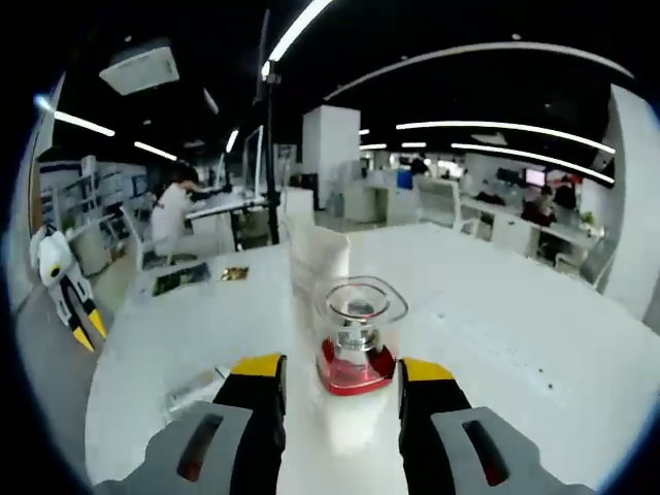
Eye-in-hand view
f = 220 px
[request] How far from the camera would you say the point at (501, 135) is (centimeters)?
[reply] approx. 292.5 centimeters
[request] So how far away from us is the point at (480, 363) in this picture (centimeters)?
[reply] approx. 23.0 centimeters
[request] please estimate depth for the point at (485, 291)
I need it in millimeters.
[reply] approx. 404 millimeters
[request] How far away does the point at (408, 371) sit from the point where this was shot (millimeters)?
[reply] approx. 87 millimeters
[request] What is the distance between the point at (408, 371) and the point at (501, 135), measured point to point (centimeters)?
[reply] approx. 484.0 centimeters
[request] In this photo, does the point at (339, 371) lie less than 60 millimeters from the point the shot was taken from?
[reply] no
